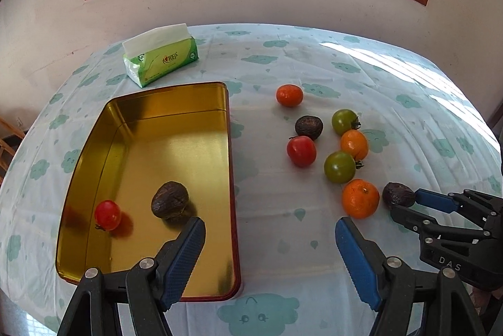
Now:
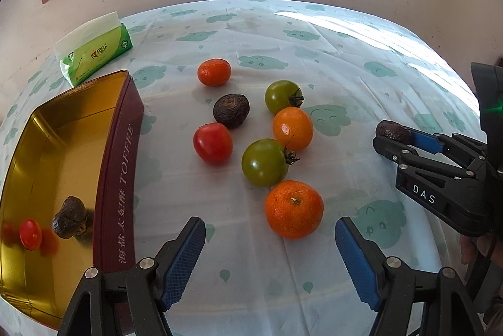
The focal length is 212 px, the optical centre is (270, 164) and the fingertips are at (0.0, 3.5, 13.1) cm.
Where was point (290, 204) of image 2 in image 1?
[362, 192]
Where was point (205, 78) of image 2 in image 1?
[285, 100]
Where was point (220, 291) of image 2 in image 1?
[311, 256]
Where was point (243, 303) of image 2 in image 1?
[327, 264]
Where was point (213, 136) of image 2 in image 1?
[304, 146]
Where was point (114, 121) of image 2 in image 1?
[227, 124]
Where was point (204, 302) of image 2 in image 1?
[299, 265]
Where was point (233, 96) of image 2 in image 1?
[311, 117]
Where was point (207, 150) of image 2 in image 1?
[299, 155]
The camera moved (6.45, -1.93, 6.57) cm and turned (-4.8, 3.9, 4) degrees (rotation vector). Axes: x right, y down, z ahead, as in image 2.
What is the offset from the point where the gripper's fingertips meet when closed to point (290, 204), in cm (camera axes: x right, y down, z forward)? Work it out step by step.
In image 1: (362, 192)
Lens distortion: too large to triangulate
Depth ≈ 13.1 cm
Right of the camera = (x - centre x) × depth / focal length = (290 - 270) × 13.1 / 212 = 1.2 cm
Down from the camera = (y - centre y) × depth / focal length = (204 - 164) × 13.1 / 212 = 2.5 cm
Offset = (right, down, depth) - fingertips = (1.2, 2.5, 13.1) - (0.0, 3.5, 13.1) = (1.2, -1.0, 0.0) cm
Between the fingers? yes
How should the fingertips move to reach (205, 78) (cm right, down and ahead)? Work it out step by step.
In image 1: (285, 100)
Lens distortion: too large to triangulate
Depth ≈ 21.1 cm
Right of the camera ≈ -7.1 cm
Down from the camera ≈ -9.3 cm
Offset = (right, down, depth) - fingertips = (-7.1, -9.3, 21.1) - (0.0, 3.5, 13.1) = (-7.1, -12.8, 8.0) cm
Between the fingers? no
